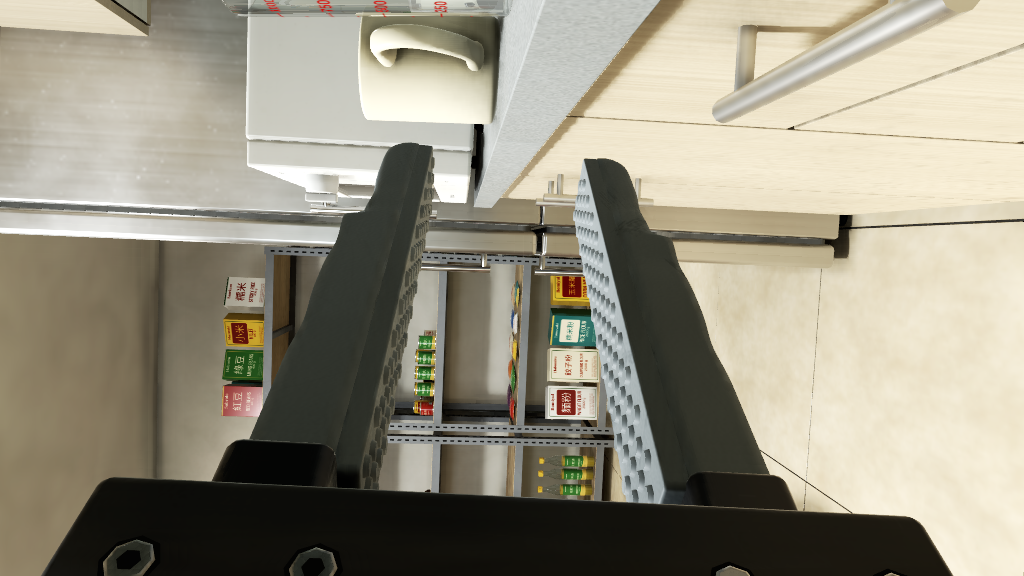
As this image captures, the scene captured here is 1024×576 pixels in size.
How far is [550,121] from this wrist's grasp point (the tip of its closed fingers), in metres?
0.23

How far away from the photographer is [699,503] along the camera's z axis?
0.08 metres

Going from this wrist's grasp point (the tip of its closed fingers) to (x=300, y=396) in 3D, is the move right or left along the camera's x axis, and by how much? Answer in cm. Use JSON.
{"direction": "left", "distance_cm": 2.6}

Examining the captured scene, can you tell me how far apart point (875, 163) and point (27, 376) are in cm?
298.0

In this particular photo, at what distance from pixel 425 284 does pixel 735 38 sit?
350.6 centimetres

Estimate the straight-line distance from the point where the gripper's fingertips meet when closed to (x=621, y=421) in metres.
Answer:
0.08

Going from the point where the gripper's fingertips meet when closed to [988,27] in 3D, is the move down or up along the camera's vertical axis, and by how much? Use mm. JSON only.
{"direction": "up", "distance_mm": 76}

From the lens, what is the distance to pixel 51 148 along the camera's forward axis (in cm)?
127.0

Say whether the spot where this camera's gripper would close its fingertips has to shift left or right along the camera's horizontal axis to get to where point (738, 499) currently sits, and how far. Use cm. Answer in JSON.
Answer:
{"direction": "right", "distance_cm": 2.8}

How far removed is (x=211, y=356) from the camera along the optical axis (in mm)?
3673

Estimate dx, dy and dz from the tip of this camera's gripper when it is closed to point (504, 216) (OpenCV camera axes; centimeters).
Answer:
(-1.4, -12.0, 118.0)

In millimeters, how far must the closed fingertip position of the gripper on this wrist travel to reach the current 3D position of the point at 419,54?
315

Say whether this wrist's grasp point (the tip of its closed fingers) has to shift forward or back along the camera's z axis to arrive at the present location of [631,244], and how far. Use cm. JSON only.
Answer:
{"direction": "back", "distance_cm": 3.9}

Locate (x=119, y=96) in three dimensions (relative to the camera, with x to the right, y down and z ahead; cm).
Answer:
(-76.2, -37.2, 127.3)

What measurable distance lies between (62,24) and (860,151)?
1.28 m

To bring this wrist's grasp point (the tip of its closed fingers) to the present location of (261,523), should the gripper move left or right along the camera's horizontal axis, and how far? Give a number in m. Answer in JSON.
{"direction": "left", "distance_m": 0.021}

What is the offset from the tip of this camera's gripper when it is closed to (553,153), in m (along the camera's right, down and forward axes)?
(0.043, -0.106, 0.484)

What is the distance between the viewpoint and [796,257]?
1400 mm

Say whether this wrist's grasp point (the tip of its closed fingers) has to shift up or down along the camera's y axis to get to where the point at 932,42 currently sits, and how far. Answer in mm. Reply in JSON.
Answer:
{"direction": "up", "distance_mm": 78}

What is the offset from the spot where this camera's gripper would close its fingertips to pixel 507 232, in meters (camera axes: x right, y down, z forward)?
(-0.008, -0.087, 1.184)
